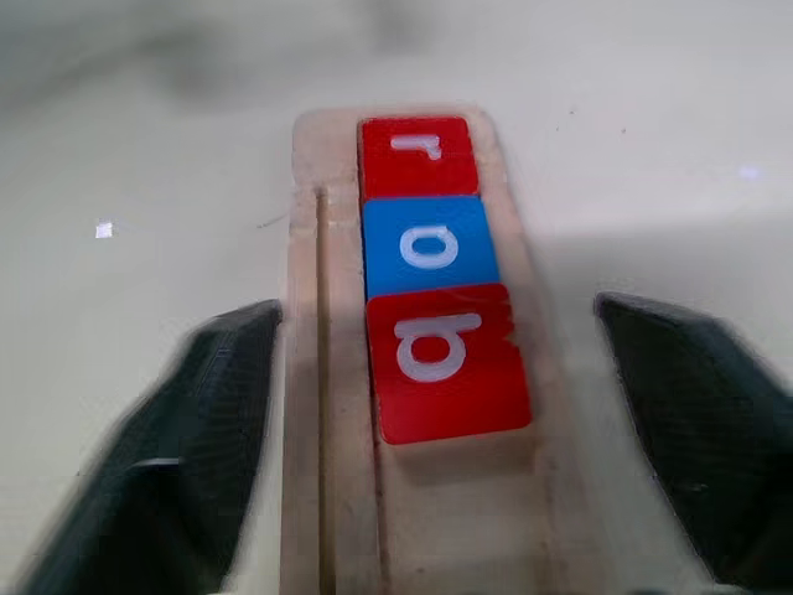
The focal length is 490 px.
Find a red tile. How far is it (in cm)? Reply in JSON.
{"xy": [459, 383], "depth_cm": 10.2}
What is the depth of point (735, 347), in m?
0.069
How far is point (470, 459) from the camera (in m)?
0.102
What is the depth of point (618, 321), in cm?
9.0
